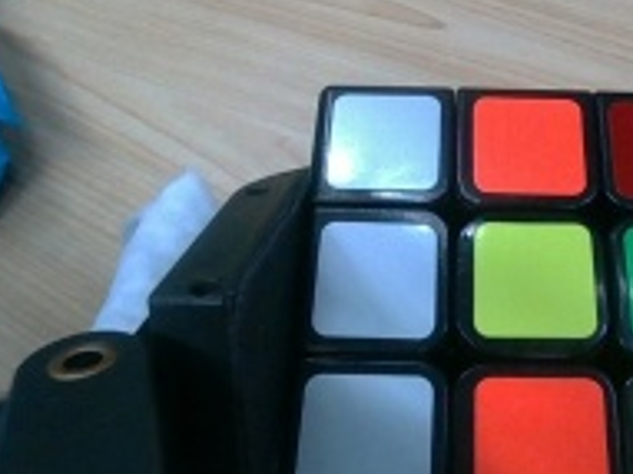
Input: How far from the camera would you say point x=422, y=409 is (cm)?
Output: 7.2 centimetres
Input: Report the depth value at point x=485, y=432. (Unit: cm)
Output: 7.0 centimetres
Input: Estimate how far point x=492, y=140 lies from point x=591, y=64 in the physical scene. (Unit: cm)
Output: 13.8 centimetres
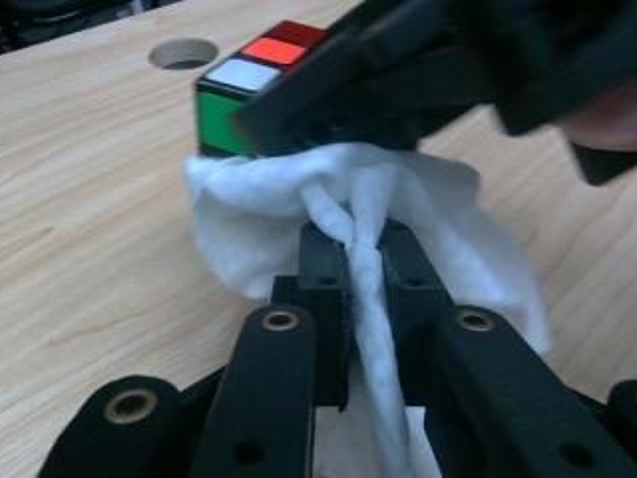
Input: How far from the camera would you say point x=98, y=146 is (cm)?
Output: 23.5 centimetres
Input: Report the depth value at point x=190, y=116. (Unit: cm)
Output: 25.6 centimetres
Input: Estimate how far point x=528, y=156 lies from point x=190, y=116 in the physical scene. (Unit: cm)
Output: 19.6 centimetres
